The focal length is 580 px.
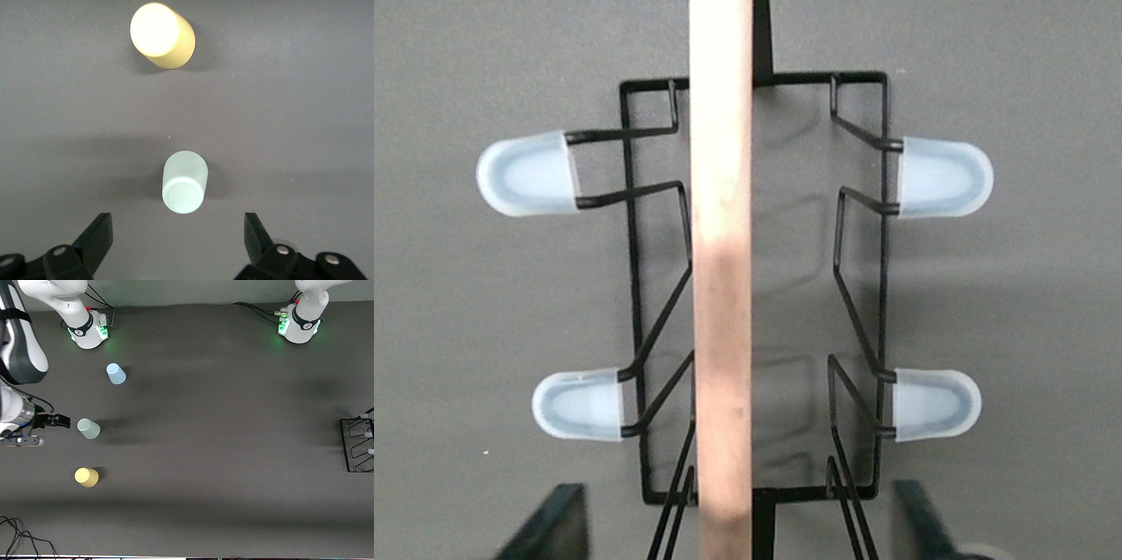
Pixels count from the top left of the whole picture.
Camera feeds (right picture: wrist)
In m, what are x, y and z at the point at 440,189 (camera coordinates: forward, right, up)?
(0.308, -0.158, 0.046)

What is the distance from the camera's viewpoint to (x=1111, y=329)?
301 mm

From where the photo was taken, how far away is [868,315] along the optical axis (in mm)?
307

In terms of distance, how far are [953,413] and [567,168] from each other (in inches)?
4.75

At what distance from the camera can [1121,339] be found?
0.301 m

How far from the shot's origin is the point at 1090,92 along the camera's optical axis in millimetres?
284

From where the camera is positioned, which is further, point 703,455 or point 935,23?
point 935,23

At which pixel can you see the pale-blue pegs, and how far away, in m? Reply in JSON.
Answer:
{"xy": [524, 178], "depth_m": 0.148}

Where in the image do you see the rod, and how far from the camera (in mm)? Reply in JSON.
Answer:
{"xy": [725, 271], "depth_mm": 130}

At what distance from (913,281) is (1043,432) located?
0.378 feet

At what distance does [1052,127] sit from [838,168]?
0.360ft

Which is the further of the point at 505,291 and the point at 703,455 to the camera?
the point at 505,291

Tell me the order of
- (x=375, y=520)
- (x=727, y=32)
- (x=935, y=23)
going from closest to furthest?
(x=727, y=32) → (x=935, y=23) → (x=375, y=520)

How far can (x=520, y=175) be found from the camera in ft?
0.484

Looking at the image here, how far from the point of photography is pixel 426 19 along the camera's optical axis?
0.296 meters

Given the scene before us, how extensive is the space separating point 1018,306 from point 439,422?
325 millimetres

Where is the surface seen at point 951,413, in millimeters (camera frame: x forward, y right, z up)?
(157, 56, -37)

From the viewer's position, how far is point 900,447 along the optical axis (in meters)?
0.317

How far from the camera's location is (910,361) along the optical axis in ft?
1.014
